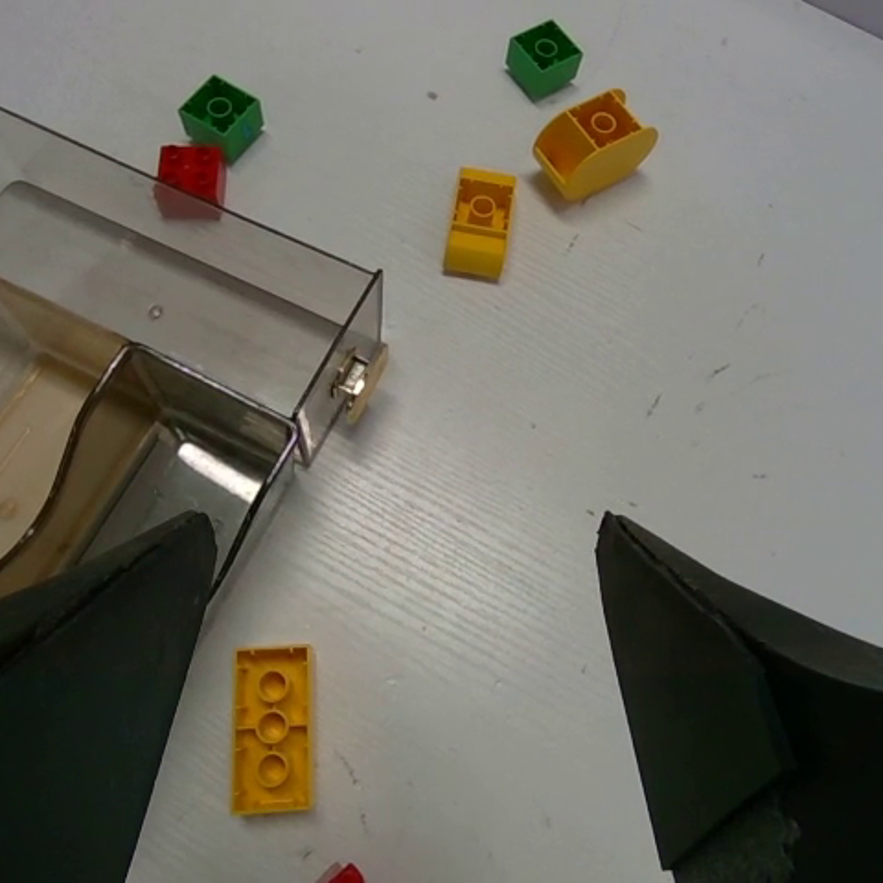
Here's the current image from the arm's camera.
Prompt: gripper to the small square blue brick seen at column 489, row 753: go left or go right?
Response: Not in frame.

Prompt: Does this frame include the green cube? Return a boolean.
Response: True

Prompt: Find a yellow brick. Give the pixel, then the depth in cm.
Response: column 481, row 221, 39 cm

Prompt: Is the small red brick seen at column 192, row 172 less than 16 cm from the gripper's fingertips? Return a boolean.
Response: False

